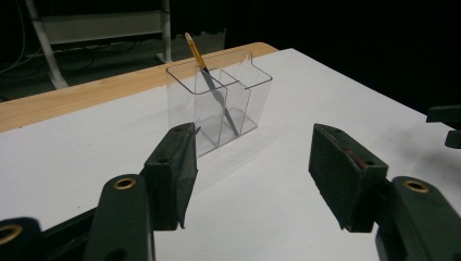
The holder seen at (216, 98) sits 25.5 cm from the camera.
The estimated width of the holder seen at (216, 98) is 13.4 cm.
